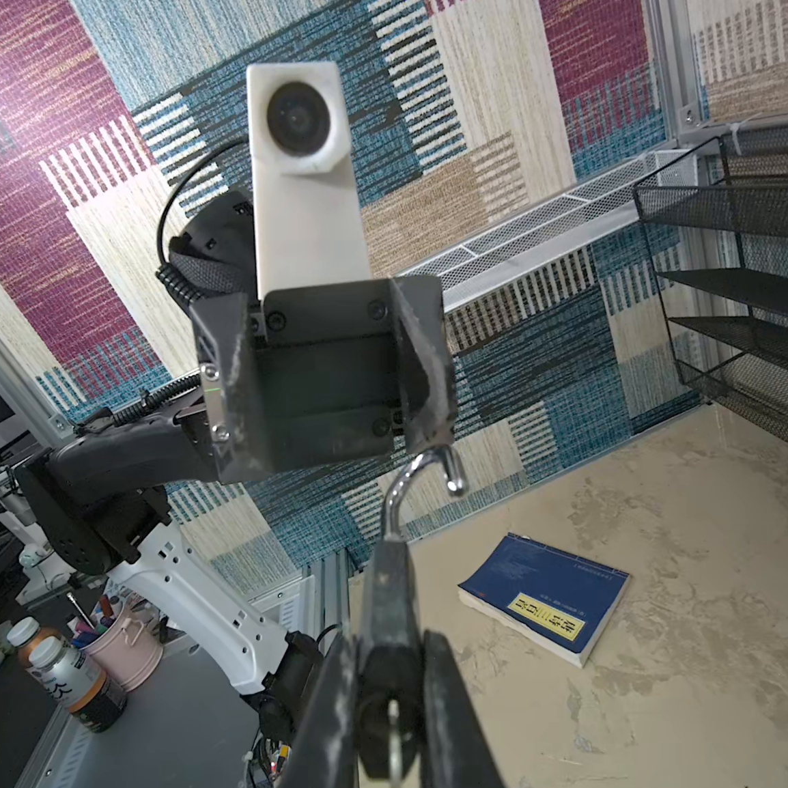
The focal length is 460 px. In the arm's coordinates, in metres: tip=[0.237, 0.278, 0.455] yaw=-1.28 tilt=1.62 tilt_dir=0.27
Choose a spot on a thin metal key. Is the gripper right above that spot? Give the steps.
Thin metal key: pixel (396, 752)
Spot straight below the gripper: (383, 667)
Offset right in the picture ≈ 0.006 m
Offset up in the picture ≈ -0.022 m
Picture right, in the arm's axes = (cos(yaw), sin(yaw)) = (cos(-1.28), sin(-1.28)) = (0.287, -0.958)
Picture up, in the arm's axes = (-sin(yaw), cos(yaw)) = (0.958, 0.287)
Move = offset right × picture right + offset up × picture up = 0.006 × (0.287, -0.958) + (-0.022) × (0.958, 0.287) = (-0.019, -0.012) m
New position = tip + move = (0.237, 0.278) + (-0.019, -0.012) = (0.218, 0.266) m
Length of the move = √((-0.019)² + (-0.012)²) = 0.022 m
Lined up (within 0.02 m)? 0.022 ≥ 0.02, so no
